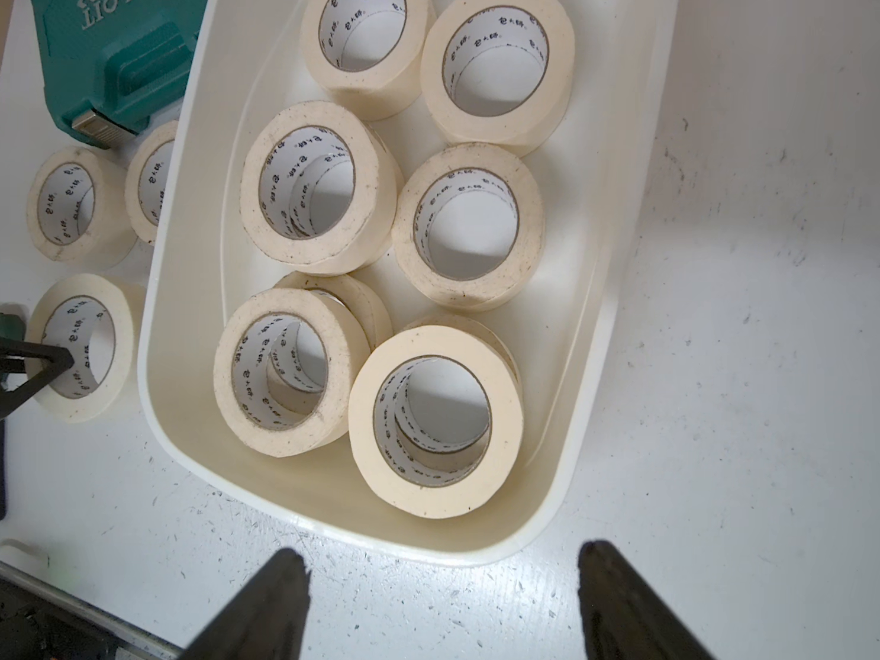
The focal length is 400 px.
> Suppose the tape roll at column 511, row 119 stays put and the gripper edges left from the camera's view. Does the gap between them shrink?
No.
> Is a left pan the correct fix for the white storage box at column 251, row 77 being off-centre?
Yes.
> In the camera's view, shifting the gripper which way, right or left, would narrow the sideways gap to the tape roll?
Right.
